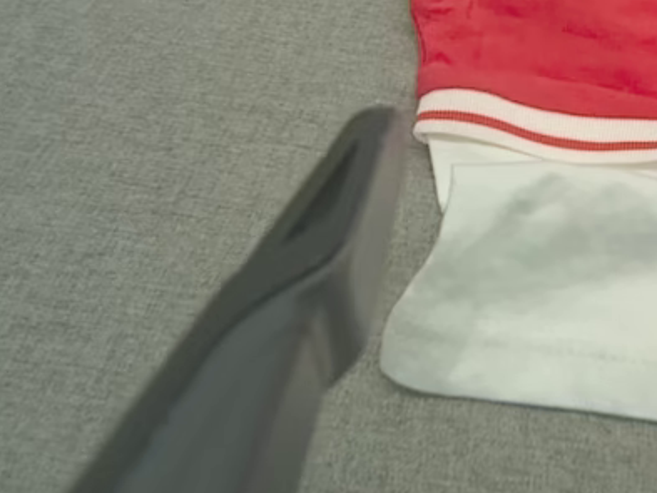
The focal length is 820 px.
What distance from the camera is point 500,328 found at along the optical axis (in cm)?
18.9

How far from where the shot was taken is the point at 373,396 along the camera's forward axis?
192 millimetres

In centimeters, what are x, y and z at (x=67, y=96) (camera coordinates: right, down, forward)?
(-7.3, -4.4, 25.3)

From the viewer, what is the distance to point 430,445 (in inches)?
7.28

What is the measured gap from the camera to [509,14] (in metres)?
0.256

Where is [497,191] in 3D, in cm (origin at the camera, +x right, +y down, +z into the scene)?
(3.7, -1.1, 17.8)

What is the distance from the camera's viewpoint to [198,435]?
0.241 feet

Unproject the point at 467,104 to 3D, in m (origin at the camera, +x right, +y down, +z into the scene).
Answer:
(0.039, -0.040, 0.229)

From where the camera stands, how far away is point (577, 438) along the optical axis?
18.3 centimetres

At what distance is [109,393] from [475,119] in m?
0.110

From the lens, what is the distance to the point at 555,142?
22.3 centimetres

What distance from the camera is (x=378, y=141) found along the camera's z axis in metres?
0.097

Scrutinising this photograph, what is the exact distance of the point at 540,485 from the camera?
17.8 cm
